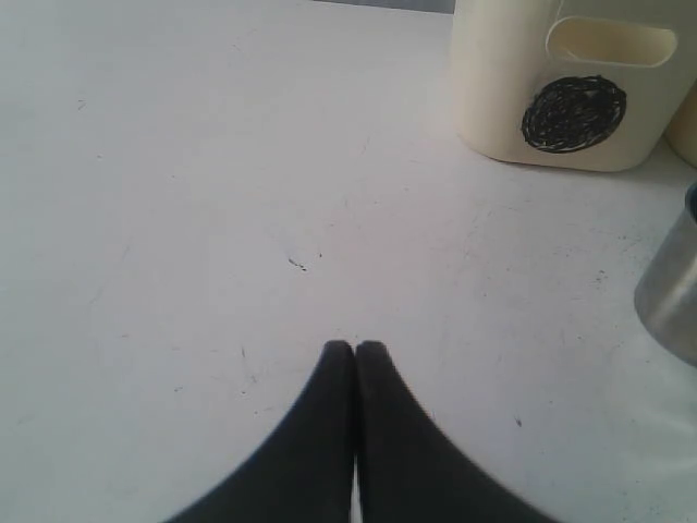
- the point at (254, 376) camera range: 19.8 cm
- the point at (291, 277) distance from viewpoint: 23.8 cm
- the point at (443, 359) z-depth: 20.9 cm
- depth excess of the point at (71, 167) over the point at (466, 299): 5.8 cm
- excess range of the point at (338, 67) relative to the point at (624, 172): 9.9 cm
